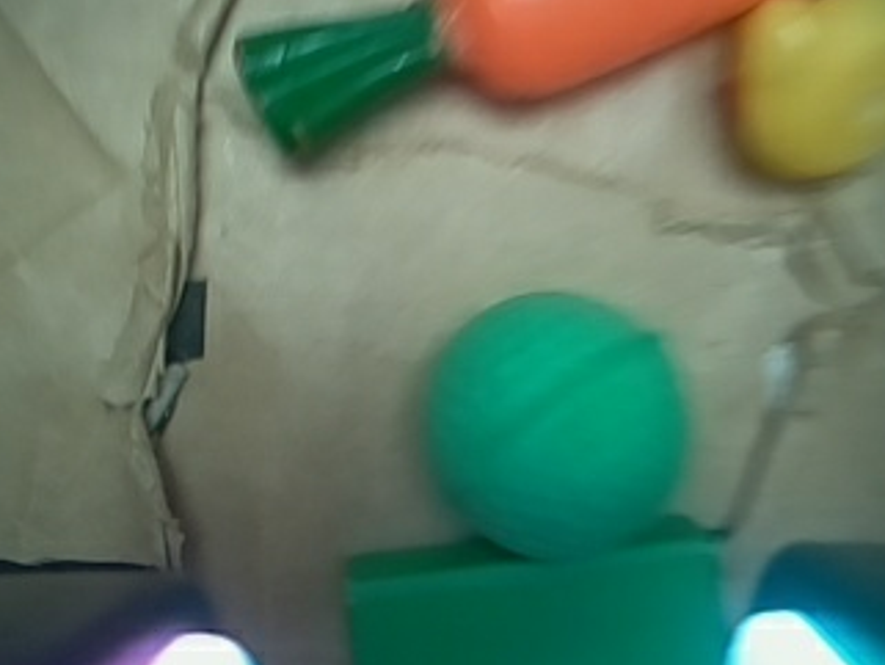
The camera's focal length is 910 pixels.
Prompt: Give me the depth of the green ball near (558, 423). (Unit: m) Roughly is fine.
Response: around 0.13m

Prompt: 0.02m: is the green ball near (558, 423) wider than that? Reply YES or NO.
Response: YES

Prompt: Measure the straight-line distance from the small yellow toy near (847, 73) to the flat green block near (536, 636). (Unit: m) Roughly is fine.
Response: around 0.10m

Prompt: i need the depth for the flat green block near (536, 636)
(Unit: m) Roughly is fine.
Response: around 0.14m

